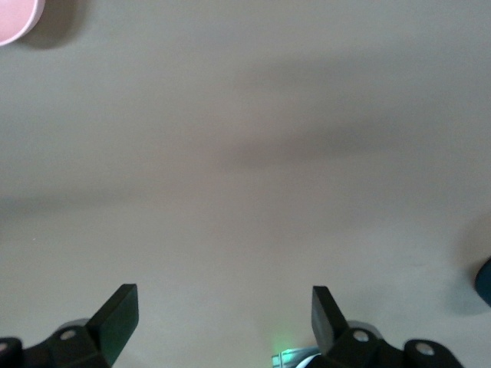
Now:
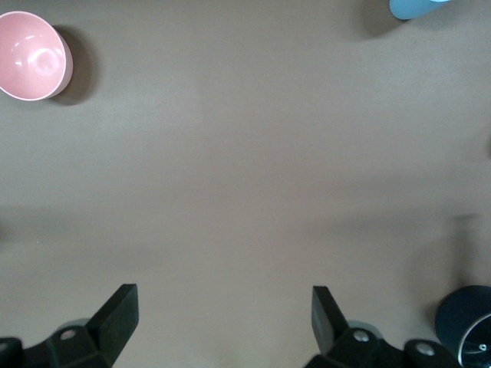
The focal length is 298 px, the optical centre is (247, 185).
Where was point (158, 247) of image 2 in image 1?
[197, 232]
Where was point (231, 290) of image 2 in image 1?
[281, 269]
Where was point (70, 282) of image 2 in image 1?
[88, 278]
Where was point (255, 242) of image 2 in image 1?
[313, 219]
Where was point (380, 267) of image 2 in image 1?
[441, 233]
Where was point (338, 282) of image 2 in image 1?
[395, 251]
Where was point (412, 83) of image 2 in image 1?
out of view
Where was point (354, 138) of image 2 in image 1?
[447, 93]
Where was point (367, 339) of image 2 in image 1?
on the gripper
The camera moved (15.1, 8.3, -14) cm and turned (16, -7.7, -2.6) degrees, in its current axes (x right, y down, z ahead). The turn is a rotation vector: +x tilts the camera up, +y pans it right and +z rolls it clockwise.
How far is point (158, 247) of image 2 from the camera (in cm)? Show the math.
Match in image 1: (197, 232)
Lens distortion: small
Corrected for the turn = (197, 232) rotated by (-16, 7.7, 2.6) degrees = (231, 321)
Disparity in y = 321 - 247 = 74 px
Pixels from centre = 321 - 185 = 136 px
Depth = (focal length * move down - pixels from centre * move ahead) / disparity = (298 * 8.3 - 136 * (-14)) / 74 = (2473.4 - (-1904)) / 74 = 4377.4 / 74 = 59.2 cm
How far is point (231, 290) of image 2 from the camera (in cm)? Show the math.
Match in image 1: (281, 269)
Lens distortion: small
Corrected for the turn = (281, 269) rotated by (-16, 7.7, 2.6) degrees = (324, 376)
Disparity in x = 324 - 231 = 93 px
Pixels from centre = 324 - 247 = 77 px
Depth = (focal length * move right - pixels from centre * move ahead) / disparity = (298 * 15.1 - 77 * (-14)) / 93 = (4499.8 - (-1078)) / 93 = 5577.8 / 93 = 60.0 cm
